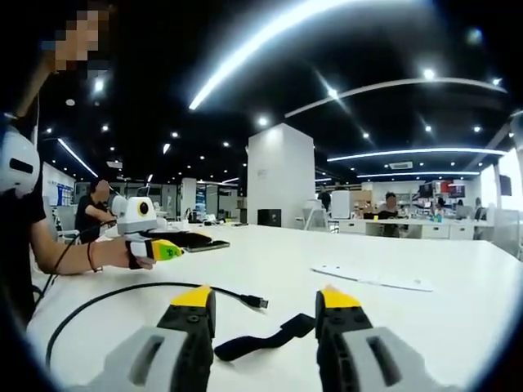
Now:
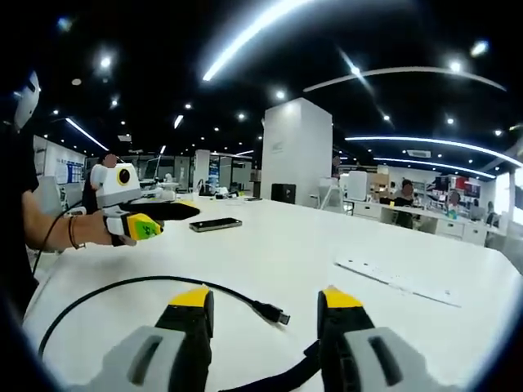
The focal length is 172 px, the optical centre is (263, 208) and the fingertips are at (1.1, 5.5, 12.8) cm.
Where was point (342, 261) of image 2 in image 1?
[317, 267]
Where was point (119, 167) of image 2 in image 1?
[139, 200]
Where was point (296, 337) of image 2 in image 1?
[275, 317]
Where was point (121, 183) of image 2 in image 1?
[141, 214]
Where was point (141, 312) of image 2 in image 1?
[143, 313]
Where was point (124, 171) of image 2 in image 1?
[144, 203]
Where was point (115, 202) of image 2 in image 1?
[136, 230]
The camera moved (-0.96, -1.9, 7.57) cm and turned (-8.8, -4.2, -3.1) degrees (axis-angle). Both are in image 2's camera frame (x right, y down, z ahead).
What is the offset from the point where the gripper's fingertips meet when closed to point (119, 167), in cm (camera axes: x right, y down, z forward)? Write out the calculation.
Match in image 1: (139, 200)
Lens distortion: too large to triangulate
Depth by eye ≈ 19.1 cm
Right of the camera ≈ -22.2 cm
Down from the camera ≈ -6.3 cm
From the fingertips = (right, down, depth) − fingertips = (-22.2, -6.3, 19.1) − (1.1, 5.5, 12.8) = (-23.3, -11.8, 6.3) cm
Between the fingers? no
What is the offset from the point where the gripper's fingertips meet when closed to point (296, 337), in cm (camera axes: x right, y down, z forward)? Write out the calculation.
Match in image 1: (275, 317)
Lens distortion: too large to triangulate
Depth by eye ≈ 14.3 cm
Right of the camera ≈ 3.5 cm
Down from the camera ≈ 13.8 cm
From the fingertips = (right, down, depth) − fingertips = (3.5, 13.8, 14.3) − (1.1, 5.5, 12.8) = (2.4, 8.3, 1.5) cm
Between the fingers? no
